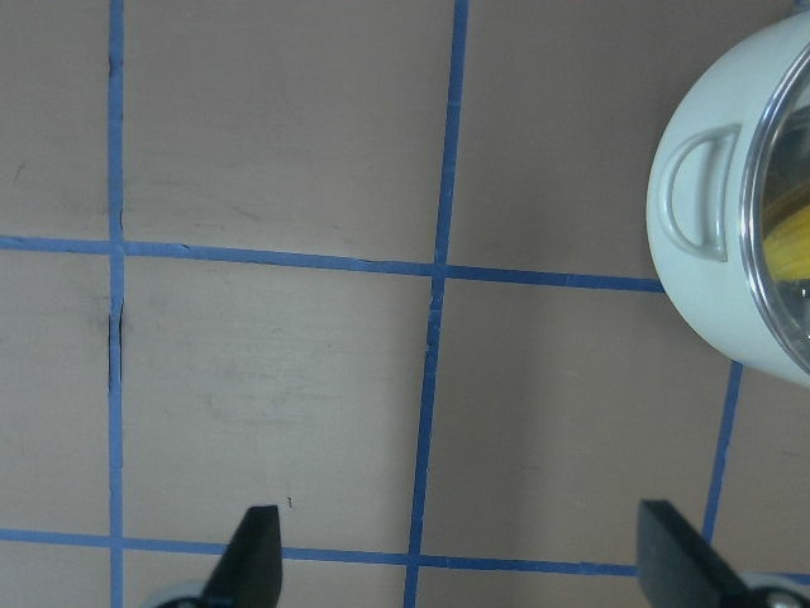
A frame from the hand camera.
What is the vertical displacement of the pot at <729, 177> from the gripper axis in the gripper's own frame (centimeters)? Tell me briefly. Approximately 10.9 centimetres up.
in gripper-cam coordinates, is the lid at <775, 297> an up move or a down move? Tell me briefly. Up, in the image.
Right or left: which way to slide the gripper toward the pot at <729, 177>? Answer in a sentence. It's right for the pot at <729, 177>.
